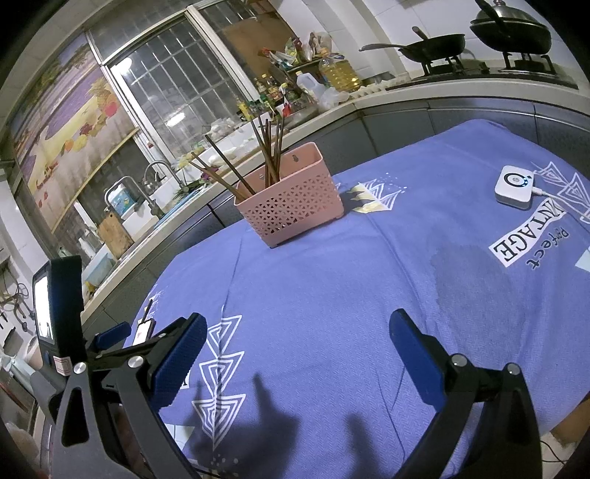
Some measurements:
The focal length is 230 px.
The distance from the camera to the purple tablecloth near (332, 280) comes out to 11.1 in.
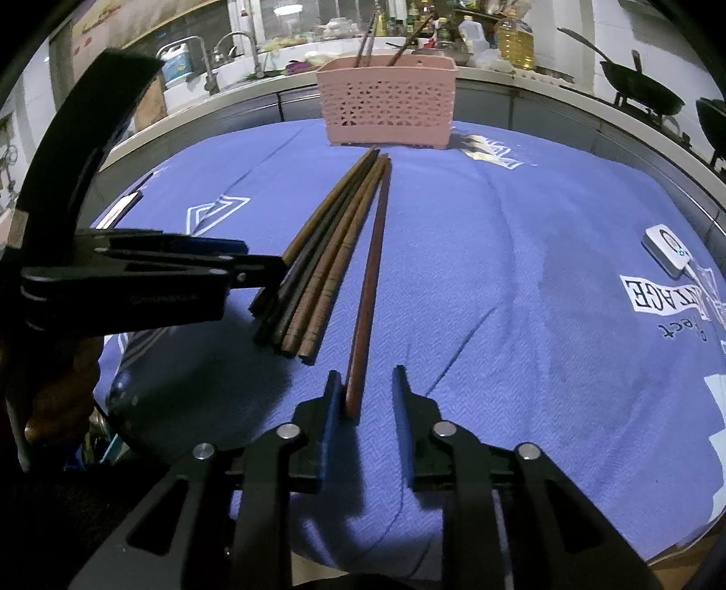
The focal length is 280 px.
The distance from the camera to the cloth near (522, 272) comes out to 6.2 in.
